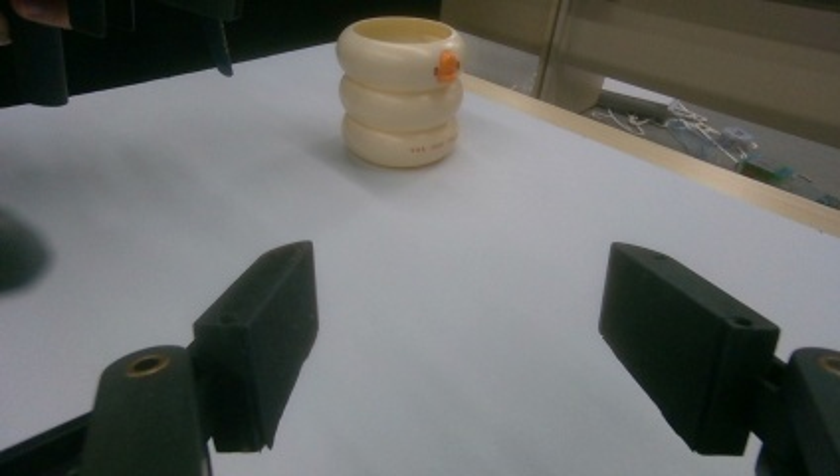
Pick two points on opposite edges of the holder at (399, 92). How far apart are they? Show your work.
True size ≈ 9.9 cm
Opposite edges: (339, 92), (462, 92)
Apparent size = 462 - 339 = 123 px
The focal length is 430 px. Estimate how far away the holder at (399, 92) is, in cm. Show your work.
Depth = focal length · true size / apparent size = 430 · 9.9 / 123 = 34.6 cm
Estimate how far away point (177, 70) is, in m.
0.561
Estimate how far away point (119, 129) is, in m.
0.390
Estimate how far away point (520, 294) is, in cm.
26.3
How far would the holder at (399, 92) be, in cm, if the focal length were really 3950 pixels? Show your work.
Depth = focal length · true size / apparent size = 3950 · 9.9 / 123 = 317.9 cm
